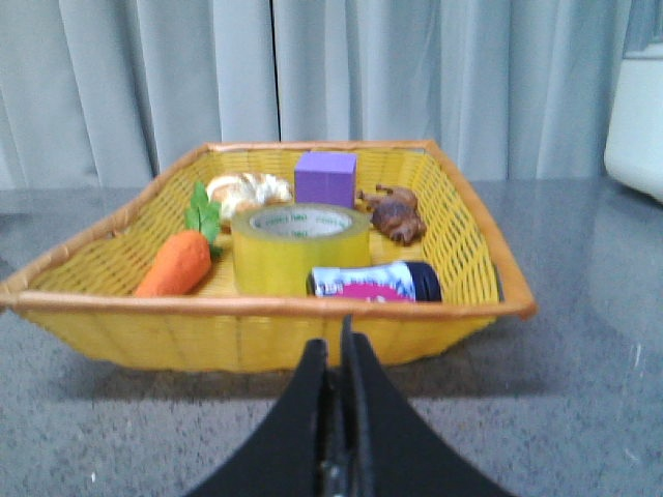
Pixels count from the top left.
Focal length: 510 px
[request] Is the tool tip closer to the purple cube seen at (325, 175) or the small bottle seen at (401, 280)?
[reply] the small bottle
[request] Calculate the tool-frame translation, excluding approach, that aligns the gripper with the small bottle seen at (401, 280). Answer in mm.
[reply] 40 millimeters right / 63 millimeters down
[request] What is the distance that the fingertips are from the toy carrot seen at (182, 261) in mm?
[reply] 300 millimeters
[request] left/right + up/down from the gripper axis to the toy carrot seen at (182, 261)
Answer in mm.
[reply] 117 millimeters left / 85 millimeters down
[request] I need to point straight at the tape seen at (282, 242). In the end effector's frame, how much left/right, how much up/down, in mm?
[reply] 37 millimeters left / 59 millimeters down
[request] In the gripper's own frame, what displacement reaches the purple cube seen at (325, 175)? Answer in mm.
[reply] 9 millimeters left / 52 millimeters down / 406 millimeters forward
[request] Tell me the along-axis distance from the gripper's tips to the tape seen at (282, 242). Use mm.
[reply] 237 millimeters
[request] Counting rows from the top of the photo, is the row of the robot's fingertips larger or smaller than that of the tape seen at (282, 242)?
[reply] larger
